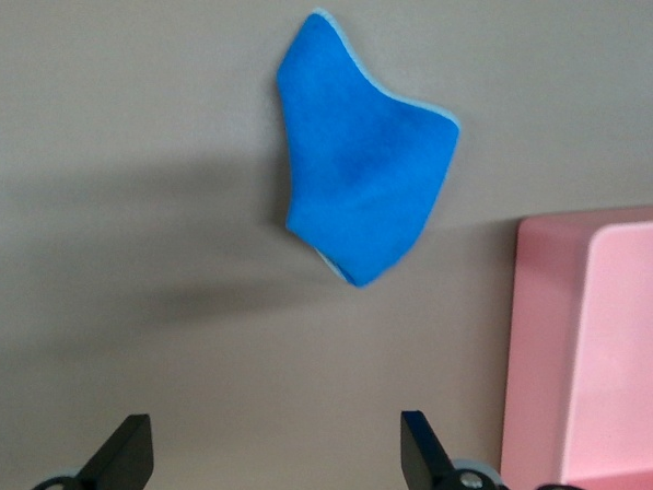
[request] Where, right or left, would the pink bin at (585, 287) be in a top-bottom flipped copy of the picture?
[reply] right
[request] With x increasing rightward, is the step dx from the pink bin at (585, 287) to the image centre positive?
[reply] no
